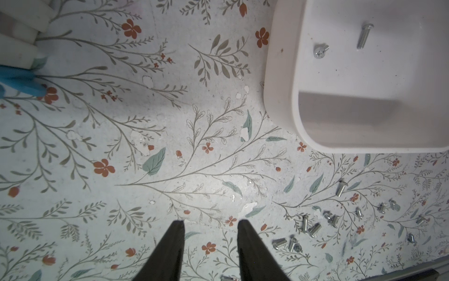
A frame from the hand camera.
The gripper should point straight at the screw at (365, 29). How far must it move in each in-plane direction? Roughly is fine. Right 17 centimeters and up 11 centimeters.
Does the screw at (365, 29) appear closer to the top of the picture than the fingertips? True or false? True.
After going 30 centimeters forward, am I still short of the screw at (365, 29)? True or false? False.
